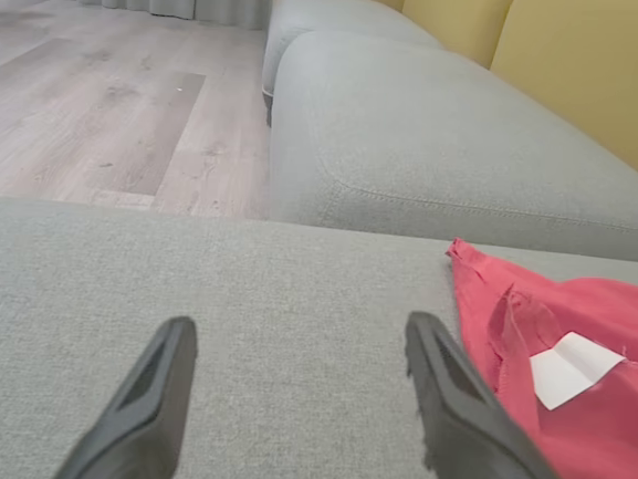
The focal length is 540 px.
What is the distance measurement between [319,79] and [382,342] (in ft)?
2.751

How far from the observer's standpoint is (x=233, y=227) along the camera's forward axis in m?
0.445

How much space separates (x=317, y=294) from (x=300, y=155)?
47.9 cm

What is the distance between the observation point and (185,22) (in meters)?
3.471

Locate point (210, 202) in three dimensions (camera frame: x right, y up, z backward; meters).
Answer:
(-0.263, 0.087, -1.310)

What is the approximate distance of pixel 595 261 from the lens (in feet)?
1.661

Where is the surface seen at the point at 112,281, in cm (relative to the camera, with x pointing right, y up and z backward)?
(-13.0, -2.6, -33.3)

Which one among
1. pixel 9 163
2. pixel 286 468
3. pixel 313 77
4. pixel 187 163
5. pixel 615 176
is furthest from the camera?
pixel 187 163

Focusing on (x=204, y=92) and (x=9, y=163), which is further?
(x=204, y=92)

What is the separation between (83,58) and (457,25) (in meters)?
1.504

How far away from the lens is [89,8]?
3.377 meters

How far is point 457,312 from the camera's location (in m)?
0.358

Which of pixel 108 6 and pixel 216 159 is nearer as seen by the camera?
pixel 216 159

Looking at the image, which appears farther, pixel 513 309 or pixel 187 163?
pixel 187 163

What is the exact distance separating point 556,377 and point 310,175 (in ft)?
1.650

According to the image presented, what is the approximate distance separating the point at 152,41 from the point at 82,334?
9.227 feet

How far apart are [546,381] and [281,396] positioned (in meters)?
0.127

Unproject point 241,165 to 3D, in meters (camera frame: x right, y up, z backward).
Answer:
(-0.222, 0.210, -1.560)

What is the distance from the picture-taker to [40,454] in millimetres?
215

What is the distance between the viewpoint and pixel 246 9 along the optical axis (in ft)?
11.864

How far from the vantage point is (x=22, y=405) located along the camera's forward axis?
0.236 metres

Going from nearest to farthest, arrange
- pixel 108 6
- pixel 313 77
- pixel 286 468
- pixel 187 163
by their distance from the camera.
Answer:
pixel 286 468 → pixel 313 77 → pixel 187 163 → pixel 108 6

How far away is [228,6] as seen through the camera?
359.2cm
